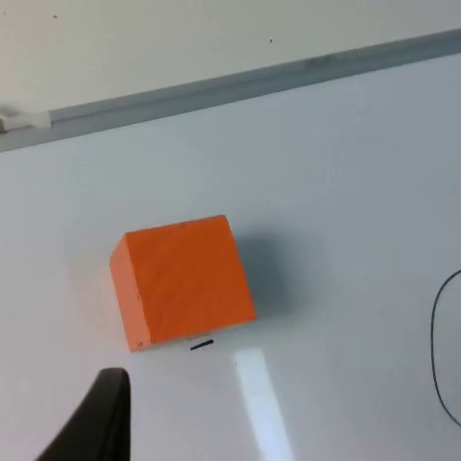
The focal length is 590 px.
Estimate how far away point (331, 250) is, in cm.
34.1
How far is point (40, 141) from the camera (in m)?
0.322
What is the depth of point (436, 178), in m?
0.371
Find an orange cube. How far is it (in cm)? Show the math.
Position in the image: (179, 278)
Edges: (166, 226), (193, 335)
Apparent span = sqrt((193 - 166)^2 + (335 - 226)^2) = 112 px
True span: about 4.9 cm
Distance from the camera = focal length * true span / apparent span = 590 * 4.9 / 112 = 25.8 cm
